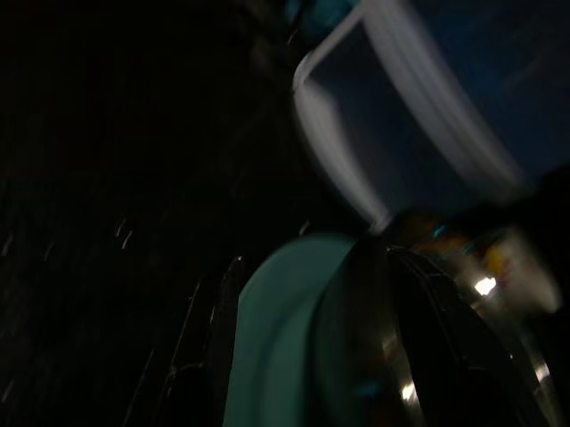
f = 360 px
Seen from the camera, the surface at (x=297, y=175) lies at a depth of 32 centimetres.
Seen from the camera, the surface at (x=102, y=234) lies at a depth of 17 centimetres.
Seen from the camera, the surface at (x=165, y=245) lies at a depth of 19 centimetres.
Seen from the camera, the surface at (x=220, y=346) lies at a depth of 8 centimetres.
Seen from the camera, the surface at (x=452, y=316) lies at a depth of 8 centimetres.
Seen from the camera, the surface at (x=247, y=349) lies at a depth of 17 centimetres.
